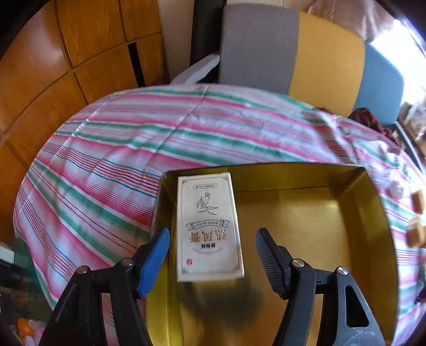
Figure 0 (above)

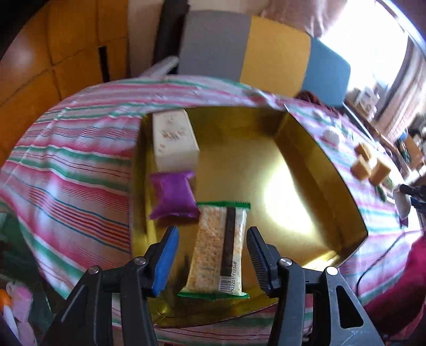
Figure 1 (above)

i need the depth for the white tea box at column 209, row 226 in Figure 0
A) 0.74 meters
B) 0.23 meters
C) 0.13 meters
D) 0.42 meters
C)
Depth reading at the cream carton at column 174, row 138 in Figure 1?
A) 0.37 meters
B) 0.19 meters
B)
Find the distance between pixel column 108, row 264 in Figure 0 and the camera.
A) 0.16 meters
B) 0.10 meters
A)
